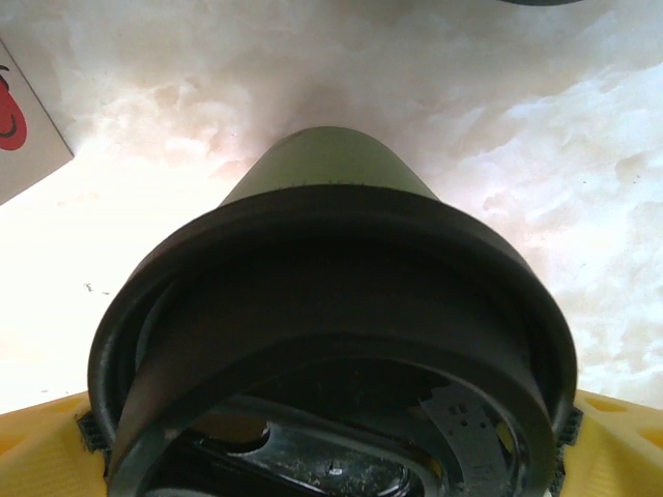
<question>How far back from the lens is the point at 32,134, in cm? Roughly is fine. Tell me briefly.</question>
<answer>The point at 32,134 lies at roughly 14 cm from the camera.</answer>
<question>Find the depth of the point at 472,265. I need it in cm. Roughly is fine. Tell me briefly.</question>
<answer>The point at 472,265 sits 6 cm from the camera.</answer>
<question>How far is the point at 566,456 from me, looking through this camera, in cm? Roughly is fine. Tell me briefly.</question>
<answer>The point at 566,456 appears at a camera distance of 8 cm.</answer>
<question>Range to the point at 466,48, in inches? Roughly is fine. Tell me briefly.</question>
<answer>The point at 466,48 is at a depth of 6 in.</answer>
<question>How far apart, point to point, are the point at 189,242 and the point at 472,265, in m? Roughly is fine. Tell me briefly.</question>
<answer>Straight-line distance, the point at 189,242 to the point at 472,265: 0.04 m.</answer>
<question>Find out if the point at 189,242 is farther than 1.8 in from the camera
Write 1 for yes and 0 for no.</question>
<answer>1</answer>
